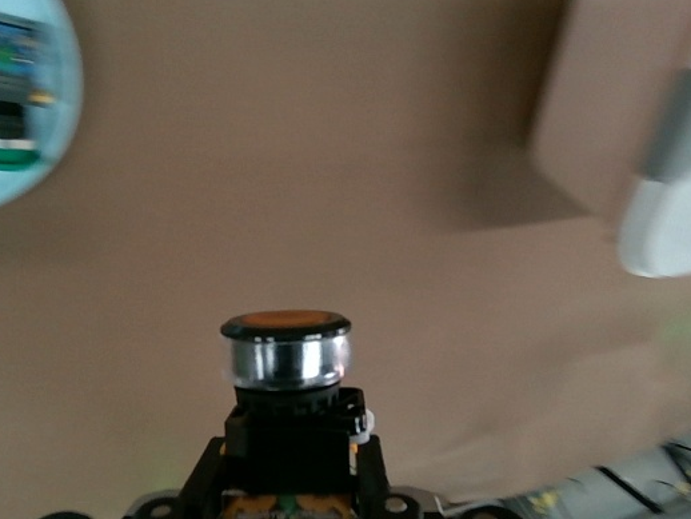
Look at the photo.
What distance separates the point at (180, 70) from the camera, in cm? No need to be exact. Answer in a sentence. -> The camera is separated from the point at (180, 70) by 32 cm.
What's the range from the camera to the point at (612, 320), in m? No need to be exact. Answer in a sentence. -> From the lens, the point at (612, 320) is about 0.69 m away.
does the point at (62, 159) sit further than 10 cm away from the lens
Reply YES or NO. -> YES.
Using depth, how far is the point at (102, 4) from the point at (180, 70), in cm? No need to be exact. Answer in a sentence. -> The distance of the point at (102, 4) from the point at (180, 70) is about 5 cm.
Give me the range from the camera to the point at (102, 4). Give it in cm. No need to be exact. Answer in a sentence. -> The point at (102, 4) has a depth from the camera of 28 cm.
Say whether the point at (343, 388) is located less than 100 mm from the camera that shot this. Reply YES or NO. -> NO.
